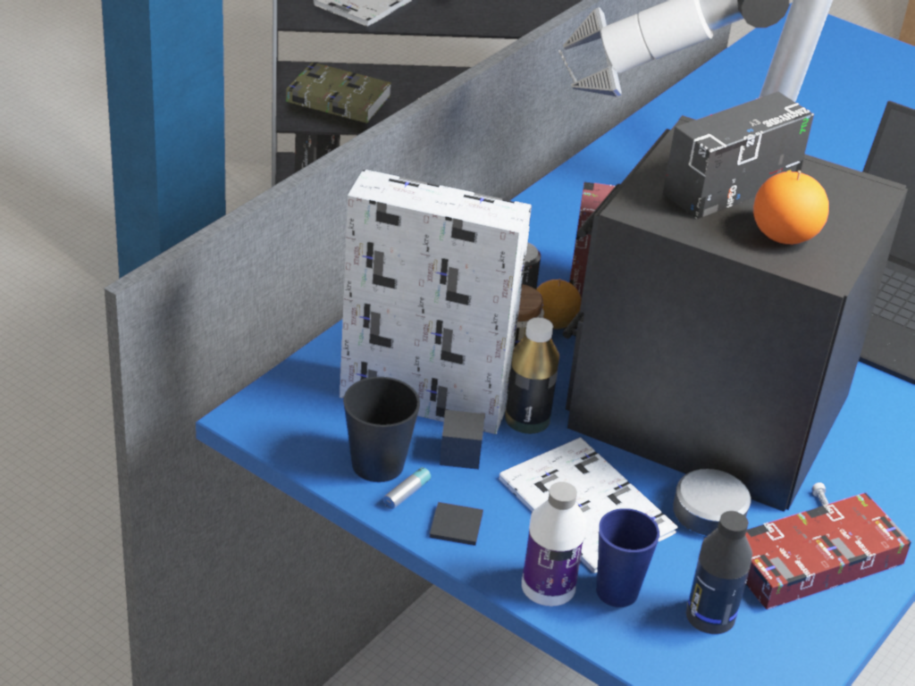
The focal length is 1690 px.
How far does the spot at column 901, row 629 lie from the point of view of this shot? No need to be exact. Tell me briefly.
The spot at column 901, row 629 sits about 312 centimetres away.
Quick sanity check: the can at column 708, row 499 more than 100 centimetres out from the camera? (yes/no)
yes
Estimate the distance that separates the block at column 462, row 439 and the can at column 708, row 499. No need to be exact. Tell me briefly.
29 centimetres or so.
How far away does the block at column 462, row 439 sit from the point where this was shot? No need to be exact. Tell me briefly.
196 centimetres.
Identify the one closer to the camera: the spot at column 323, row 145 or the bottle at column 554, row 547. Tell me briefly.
I'd say the bottle at column 554, row 547.
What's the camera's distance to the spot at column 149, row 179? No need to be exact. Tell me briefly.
The depth is 344 centimetres.
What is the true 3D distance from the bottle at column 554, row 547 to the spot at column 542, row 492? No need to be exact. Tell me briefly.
I get 19 centimetres.
